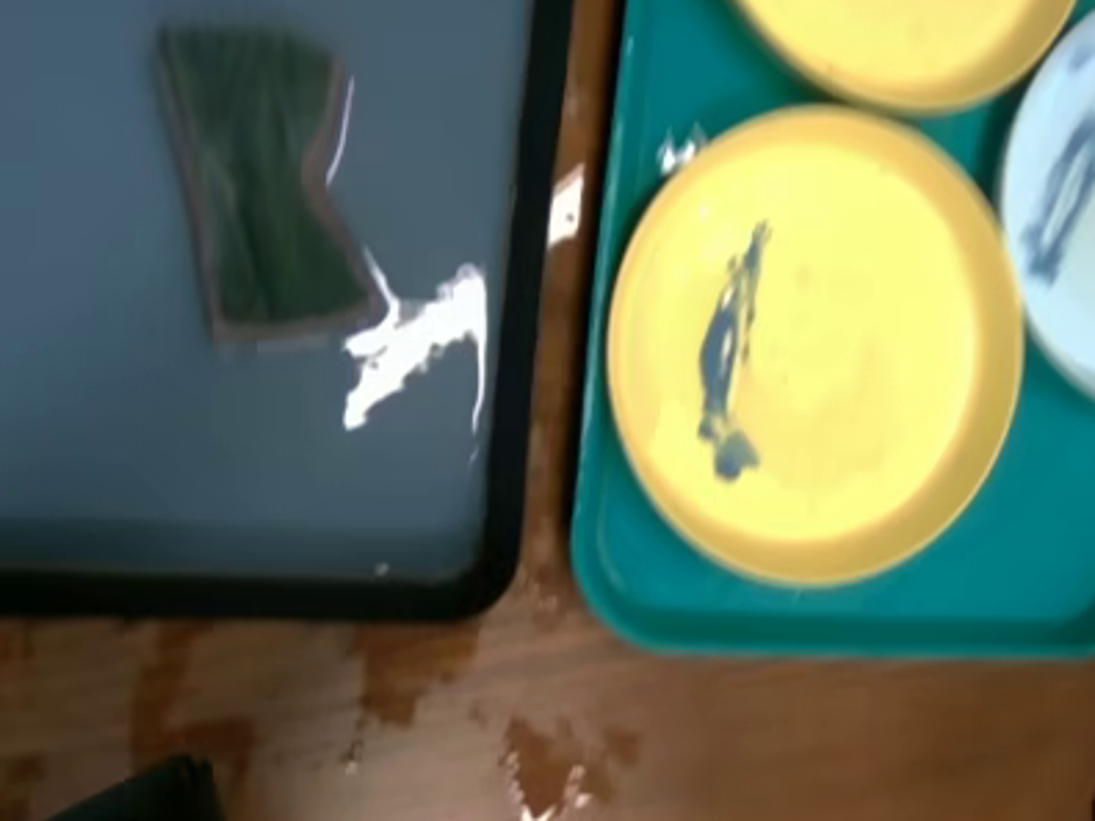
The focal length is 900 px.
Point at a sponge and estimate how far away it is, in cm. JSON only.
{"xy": [264, 186], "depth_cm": 29.0}
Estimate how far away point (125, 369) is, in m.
0.29
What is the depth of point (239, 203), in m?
0.29
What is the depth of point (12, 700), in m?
0.29
